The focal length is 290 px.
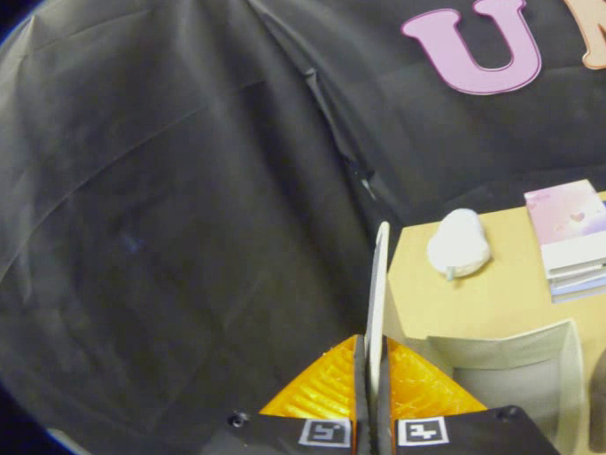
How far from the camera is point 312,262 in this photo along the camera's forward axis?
69.2 centimetres

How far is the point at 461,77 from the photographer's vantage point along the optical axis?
58.1 cm

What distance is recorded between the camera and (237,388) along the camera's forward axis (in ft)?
1.628

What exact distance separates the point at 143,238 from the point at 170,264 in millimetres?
72

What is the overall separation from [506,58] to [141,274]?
3.115ft

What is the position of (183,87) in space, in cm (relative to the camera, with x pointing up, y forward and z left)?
(32.0, 50.2, 26.7)

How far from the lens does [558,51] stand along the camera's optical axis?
366 mm

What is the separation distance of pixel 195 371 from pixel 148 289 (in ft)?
0.615

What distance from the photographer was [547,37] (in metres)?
0.357

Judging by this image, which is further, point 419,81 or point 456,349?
point 419,81

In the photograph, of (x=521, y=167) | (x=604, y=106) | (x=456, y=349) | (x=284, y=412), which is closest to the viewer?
(x=284, y=412)

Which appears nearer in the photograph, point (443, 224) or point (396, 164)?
point (443, 224)

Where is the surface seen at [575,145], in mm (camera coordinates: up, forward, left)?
(282, 517, -743)

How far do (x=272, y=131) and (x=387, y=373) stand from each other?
665 mm

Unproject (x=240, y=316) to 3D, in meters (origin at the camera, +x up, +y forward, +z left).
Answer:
(-0.197, 0.546, 0.131)

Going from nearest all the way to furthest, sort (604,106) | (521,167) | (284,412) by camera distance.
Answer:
(284,412), (604,106), (521,167)

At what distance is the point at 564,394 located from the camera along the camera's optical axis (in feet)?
0.690

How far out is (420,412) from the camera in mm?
69

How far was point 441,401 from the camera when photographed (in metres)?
0.073

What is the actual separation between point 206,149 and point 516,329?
2.326ft

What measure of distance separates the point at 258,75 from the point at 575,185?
0.823m

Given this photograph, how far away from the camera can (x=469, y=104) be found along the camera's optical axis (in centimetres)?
62.4
